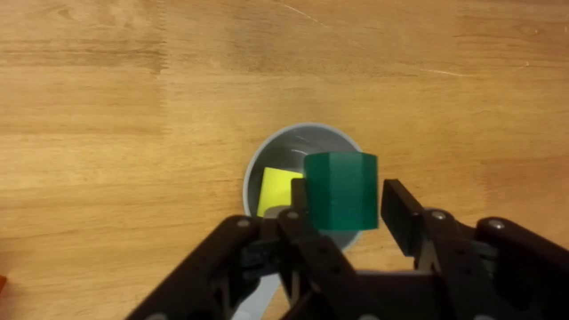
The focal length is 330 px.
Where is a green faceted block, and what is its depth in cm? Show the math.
Position in the image: (340, 172)
Endpoints: (340, 152), (341, 229)
Apparent span = sqrt((341 - 340)**2 + (229 - 152)**2) = 77 px
Physical span ~ 3.7 cm
Distance from the camera = focal length * physical span / apparent span = 330 * 3.7 / 77 = 15.9 cm
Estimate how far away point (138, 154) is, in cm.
23.4
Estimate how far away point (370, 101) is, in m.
0.281
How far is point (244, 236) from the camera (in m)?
0.111
